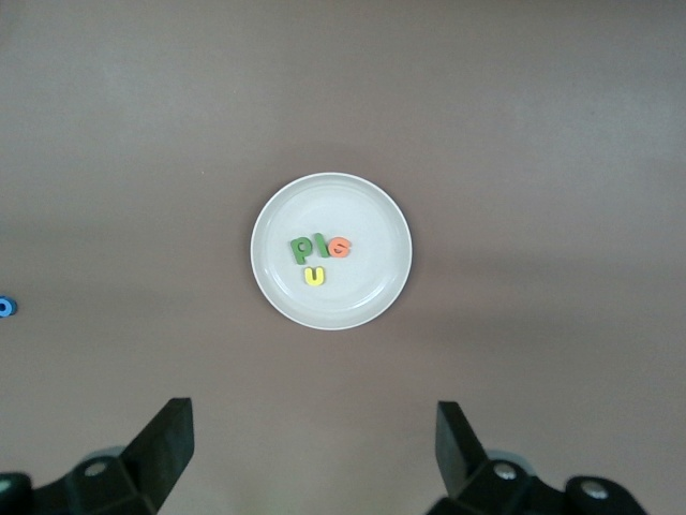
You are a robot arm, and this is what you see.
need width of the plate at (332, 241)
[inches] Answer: Probably around 7.7 in.
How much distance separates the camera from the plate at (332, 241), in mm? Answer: Depth: 522 mm.
